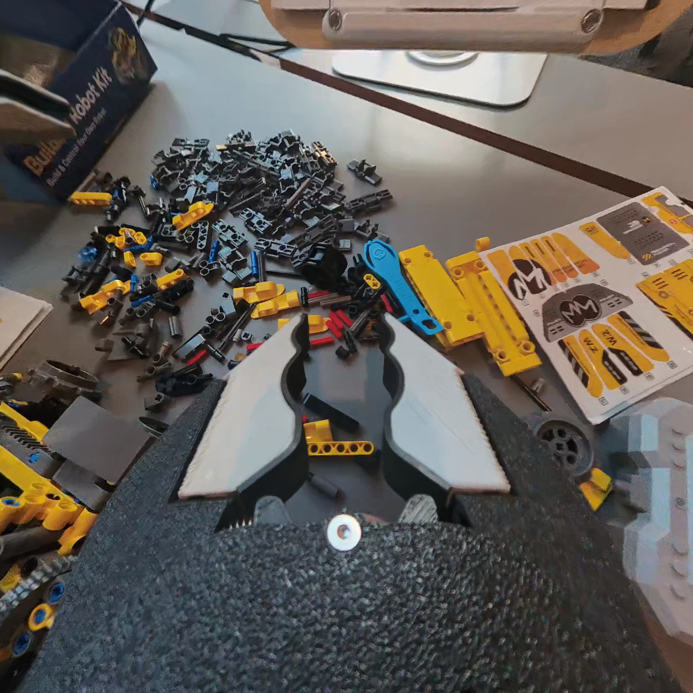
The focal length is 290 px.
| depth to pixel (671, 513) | 129 millimeters |
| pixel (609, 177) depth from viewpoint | 252 millimeters |
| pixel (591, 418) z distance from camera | 172 millimeters |
